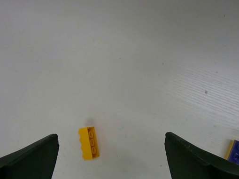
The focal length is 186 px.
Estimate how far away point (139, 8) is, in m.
0.362
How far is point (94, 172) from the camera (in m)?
0.387
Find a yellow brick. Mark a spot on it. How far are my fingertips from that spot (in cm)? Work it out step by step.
Where the fingertips would meet: at (111, 137), depth ≈ 14.9 cm
Yellow brick: at (89, 143), depth ≈ 35.9 cm
Ahead = object depth - fingertip depth = 35.9 - 14.9 = 21.0 cm
Right of the fingertips ≈ -5.0 cm
Down from the fingertips ≈ 3.9 cm
Total distance = √(ahead² + right² + down²) = √(21.0² + (-5.0)² + 3.9²) = 21.9 cm
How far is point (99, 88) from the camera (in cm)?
38.8
